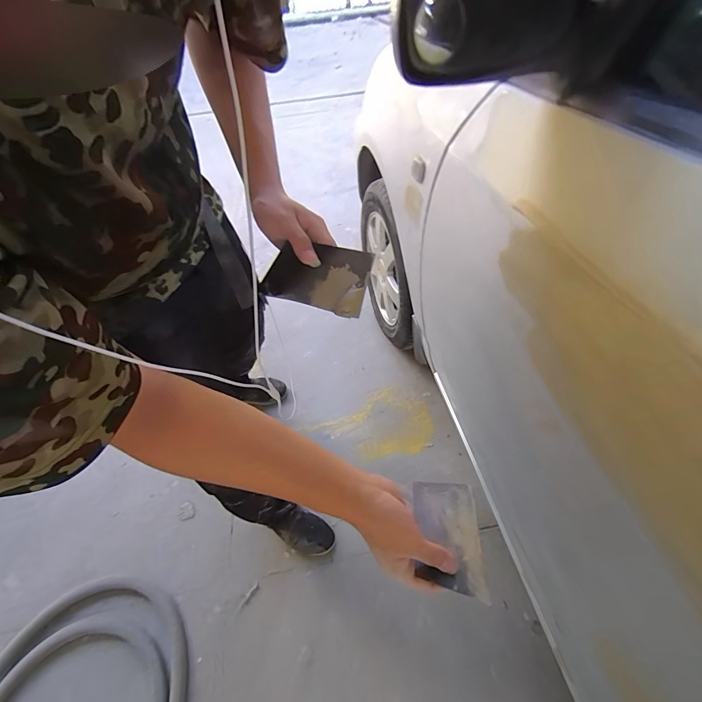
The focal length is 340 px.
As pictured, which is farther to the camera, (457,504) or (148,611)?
(148,611)

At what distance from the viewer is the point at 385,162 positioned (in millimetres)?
850

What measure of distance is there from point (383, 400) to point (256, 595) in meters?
0.672

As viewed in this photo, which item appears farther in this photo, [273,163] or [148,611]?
[148,611]

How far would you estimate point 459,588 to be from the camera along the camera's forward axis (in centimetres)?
34.9

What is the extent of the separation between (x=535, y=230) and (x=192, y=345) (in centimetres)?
48.7

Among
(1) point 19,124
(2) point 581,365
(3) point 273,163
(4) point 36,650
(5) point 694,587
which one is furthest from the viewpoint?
(4) point 36,650

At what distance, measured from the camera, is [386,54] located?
84.8 cm

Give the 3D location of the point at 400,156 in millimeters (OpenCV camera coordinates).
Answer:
(107, -423, 746)

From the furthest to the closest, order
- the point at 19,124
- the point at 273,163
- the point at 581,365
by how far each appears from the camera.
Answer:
the point at 273,163
the point at 581,365
the point at 19,124

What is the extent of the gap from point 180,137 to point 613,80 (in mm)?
441

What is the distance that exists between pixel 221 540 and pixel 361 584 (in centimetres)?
40.5

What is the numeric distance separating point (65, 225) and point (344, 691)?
0.989 metres

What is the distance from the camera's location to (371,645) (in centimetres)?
79.8

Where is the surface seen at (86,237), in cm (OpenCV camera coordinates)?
(-17.5, -7.5, 22.7)

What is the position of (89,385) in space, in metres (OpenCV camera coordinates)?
(-0.182, 0.024, 0.238)

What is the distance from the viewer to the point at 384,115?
0.844 m

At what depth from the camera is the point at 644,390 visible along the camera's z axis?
28.6cm

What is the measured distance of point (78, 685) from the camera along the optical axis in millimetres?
814

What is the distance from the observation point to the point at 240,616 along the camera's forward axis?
0.846 metres

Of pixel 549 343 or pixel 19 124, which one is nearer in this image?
pixel 19 124

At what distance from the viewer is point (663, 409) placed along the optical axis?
27.2 centimetres

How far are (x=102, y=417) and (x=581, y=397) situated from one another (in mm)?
431
